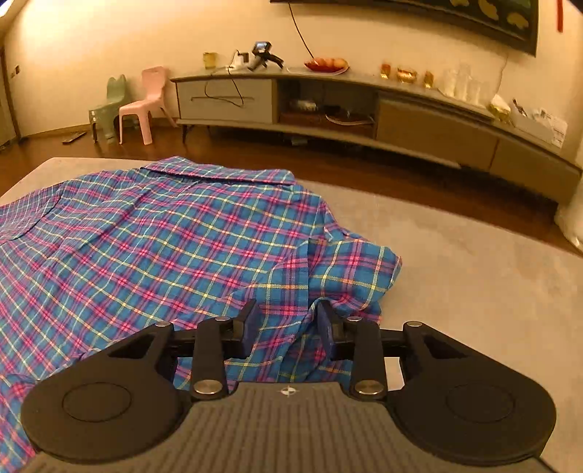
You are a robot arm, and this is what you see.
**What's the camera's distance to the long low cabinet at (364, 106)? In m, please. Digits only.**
1.2

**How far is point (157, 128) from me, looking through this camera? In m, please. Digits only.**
1.8

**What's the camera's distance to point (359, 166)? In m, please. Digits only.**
1.2

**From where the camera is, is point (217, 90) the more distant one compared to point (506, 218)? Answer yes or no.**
yes

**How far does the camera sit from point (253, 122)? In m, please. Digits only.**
1.2

